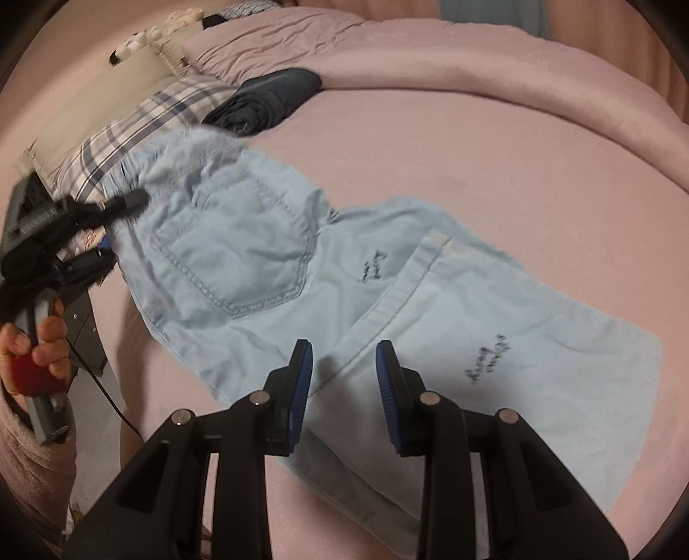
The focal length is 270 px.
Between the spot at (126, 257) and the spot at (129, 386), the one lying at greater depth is the spot at (129, 386).
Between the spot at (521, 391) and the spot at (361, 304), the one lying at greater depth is the spot at (361, 304).
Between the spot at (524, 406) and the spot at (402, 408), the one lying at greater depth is the spot at (524, 406).
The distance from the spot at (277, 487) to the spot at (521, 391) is 16.2 cm.
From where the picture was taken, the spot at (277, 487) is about 12.9 cm away.
